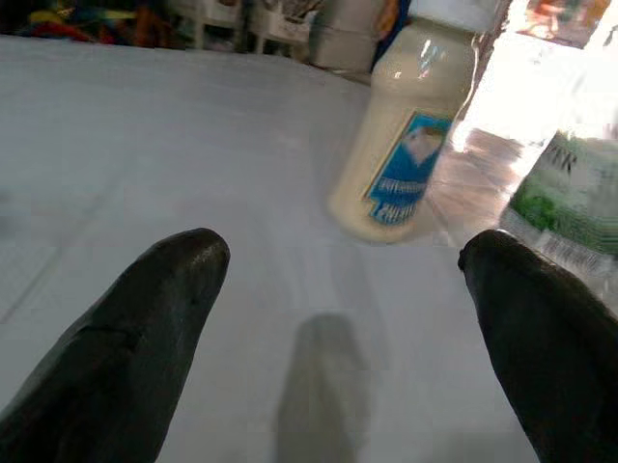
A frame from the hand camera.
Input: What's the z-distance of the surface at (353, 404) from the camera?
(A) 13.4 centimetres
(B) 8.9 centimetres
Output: (A)
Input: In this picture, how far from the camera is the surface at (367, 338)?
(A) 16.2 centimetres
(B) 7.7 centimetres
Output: (A)
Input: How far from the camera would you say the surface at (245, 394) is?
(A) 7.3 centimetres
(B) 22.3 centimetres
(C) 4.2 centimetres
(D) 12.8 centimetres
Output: (D)
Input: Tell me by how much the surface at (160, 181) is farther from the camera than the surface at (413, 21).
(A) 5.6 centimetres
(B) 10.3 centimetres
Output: (A)
